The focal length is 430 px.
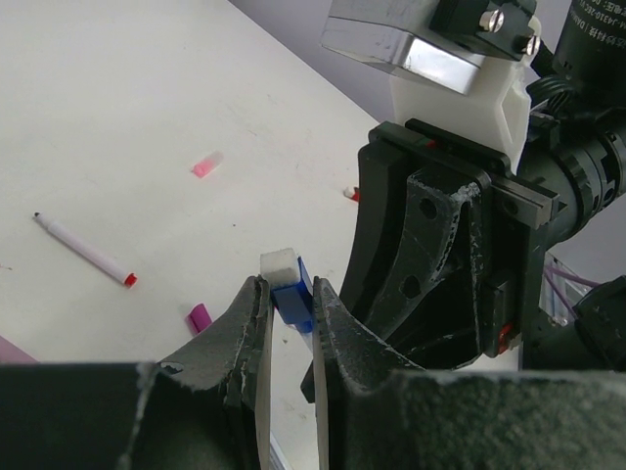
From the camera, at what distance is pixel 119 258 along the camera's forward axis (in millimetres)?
315

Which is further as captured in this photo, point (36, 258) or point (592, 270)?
point (592, 270)

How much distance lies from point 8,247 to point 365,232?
0.247 m

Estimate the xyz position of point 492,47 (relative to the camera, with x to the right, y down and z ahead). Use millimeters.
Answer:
(50, -52, 120)

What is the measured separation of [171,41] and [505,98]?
0.541 meters

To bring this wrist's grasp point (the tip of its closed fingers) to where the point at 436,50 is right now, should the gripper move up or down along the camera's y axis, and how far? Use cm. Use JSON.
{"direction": "up", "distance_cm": 7.2}

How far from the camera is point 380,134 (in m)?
0.174

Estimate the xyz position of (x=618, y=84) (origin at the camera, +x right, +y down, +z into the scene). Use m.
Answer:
(0.112, -0.055, 0.157)

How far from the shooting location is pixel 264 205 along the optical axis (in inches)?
17.35

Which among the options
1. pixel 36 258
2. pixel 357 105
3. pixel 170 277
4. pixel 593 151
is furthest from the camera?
pixel 357 105

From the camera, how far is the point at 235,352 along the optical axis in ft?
0.275

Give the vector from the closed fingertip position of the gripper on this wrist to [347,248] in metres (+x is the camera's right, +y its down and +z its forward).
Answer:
(0.044, -0.005, 0.319)

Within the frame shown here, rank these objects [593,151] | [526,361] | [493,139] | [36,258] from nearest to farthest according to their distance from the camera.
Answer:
[493,139] → [593,151] → [36,258] → [526,361]

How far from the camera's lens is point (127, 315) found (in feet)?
0.952

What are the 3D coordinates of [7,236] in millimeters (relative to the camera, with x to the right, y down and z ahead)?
(-209, 1, 281)

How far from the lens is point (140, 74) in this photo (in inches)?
18.84

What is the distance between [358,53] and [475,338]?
12.6 cm

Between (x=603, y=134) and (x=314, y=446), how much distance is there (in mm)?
256

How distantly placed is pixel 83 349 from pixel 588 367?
1.620ft

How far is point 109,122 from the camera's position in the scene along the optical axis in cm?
40.1

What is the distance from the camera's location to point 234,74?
590 mm

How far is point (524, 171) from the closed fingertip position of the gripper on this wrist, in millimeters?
105

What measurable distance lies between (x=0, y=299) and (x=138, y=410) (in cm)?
28.1

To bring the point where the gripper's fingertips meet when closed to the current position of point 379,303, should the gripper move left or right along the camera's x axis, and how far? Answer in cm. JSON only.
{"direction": "right", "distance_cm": 3.3}

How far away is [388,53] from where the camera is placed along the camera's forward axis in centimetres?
12.2

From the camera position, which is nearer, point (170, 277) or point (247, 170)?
point (170, 277)

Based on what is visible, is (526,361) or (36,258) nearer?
(36,258)
